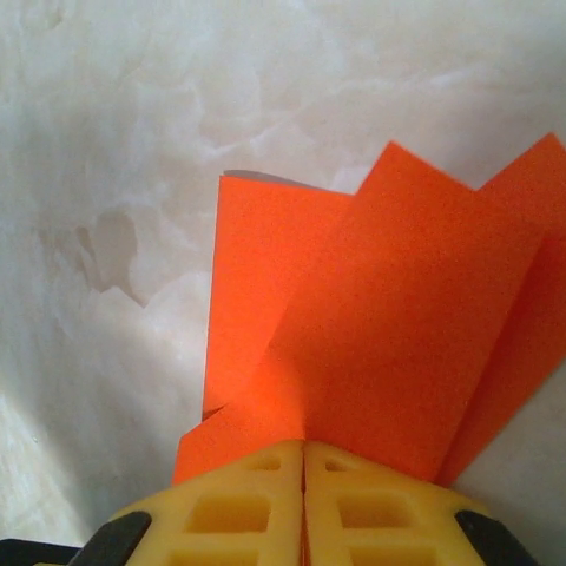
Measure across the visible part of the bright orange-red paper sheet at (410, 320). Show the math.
Physical size: about 4.9 cm
Edges: (409, 473), (412, 155)
Size in pixels = sqrt((412 - 409)^2 + (473 - 155)^2) = 318 px
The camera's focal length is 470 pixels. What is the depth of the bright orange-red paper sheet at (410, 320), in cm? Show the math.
Depth = focal length * physical size / size in pixels = 470 * 4.9 / 318 = 7.2 cm
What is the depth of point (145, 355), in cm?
13.5
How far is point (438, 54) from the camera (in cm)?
6.7
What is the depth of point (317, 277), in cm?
8.0
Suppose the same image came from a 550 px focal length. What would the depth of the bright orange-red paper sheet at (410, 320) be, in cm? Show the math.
Depth = focal length * physical size / size in pixels = 550 * 4.9 / 318 = 8.5 cm
